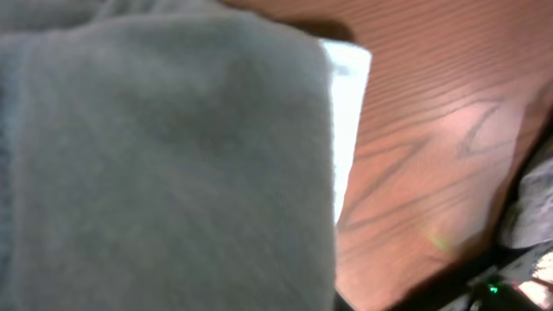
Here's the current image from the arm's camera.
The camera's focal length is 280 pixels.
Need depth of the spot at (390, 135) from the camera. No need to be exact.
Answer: 0.21 metres
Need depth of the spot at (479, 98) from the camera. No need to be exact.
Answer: 0.24 metres
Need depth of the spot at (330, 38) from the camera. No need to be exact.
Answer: 0.17 metres
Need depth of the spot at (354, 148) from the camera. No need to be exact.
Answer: 0.20 metres
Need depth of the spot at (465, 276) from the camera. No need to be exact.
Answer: 0.34 metres
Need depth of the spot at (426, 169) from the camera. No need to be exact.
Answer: 0.24 metres
